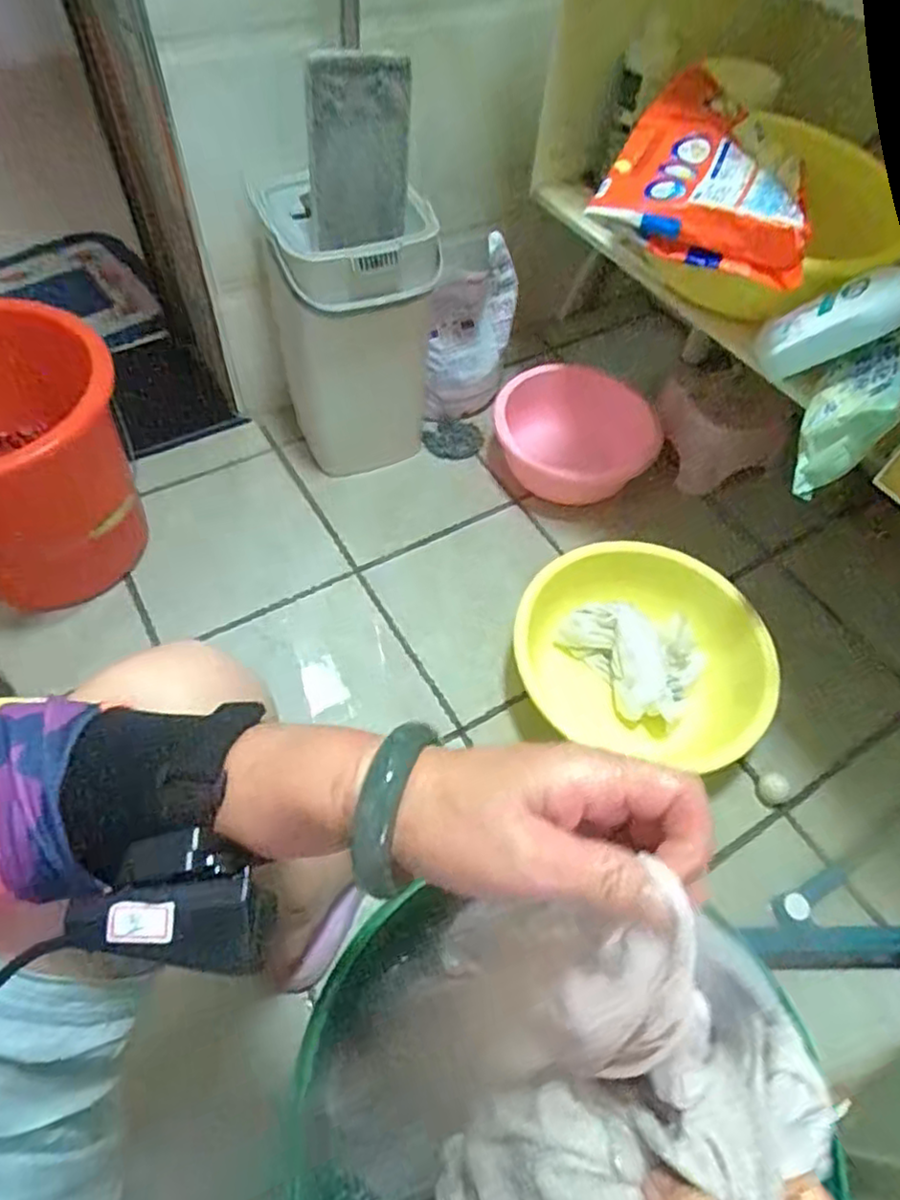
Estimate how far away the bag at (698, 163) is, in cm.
71.3
